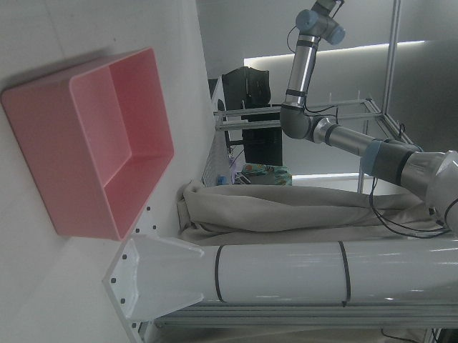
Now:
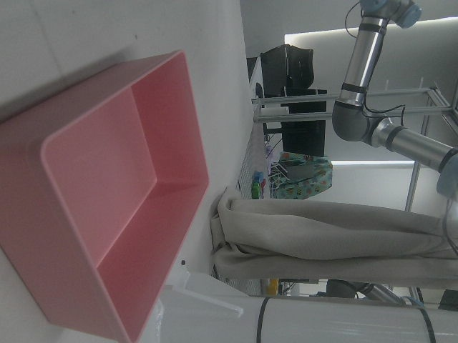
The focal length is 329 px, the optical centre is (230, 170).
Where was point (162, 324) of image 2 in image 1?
[138, 269]
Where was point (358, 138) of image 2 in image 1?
[303, 136]
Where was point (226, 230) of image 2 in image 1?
[191, 211]
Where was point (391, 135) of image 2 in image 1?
[328, 131]
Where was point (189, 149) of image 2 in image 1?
[158, 126]
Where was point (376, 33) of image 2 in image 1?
[310, 48]
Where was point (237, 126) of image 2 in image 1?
[199, 130]
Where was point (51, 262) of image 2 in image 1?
[65, 172]
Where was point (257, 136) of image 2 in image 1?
[219, 142]
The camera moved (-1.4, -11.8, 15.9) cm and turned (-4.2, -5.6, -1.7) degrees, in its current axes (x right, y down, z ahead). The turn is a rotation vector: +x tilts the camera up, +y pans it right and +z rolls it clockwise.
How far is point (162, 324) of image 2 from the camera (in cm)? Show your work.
Same point in image 1: (138, 269)
Lens distortion: small
With the camera's turn undone = (138, 269) rotated by (4.2, 5.6, 1.7) degrees = (171, 239)
Parallax in y = 239 - 324 = -85 px
Pixels from centre = 239 - 170 = 69 px
Depth = (focal length * move down - pixels from centre * move ahead) / parallax = (329 * (-11.8) - 69 * 15.9) / (-85) = (-3882.2 - 1097.1) / (-85) = -4979.3 / (-85) = 58.6 cm
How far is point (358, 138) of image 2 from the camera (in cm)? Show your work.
Same point in image 1: (303, 136)
Lens distortion: small
With the camera's turn undone = (303, 136) rotated by (4.2, 5.6, 1.7) degrees = (340, 113)
Parallax in y = 113 - 138 = -25 px
Pixels from centre = 113 - 170 = -57 px
Depth = (focal length * move down - pixels from centre * move ahead) / parallax = (329 * (-11.8) - (-57) * 15.9) / (-25) = (-3882.2 - (-906.3)) / (-25) = -2975.9 / (-25) = 119.0 cm
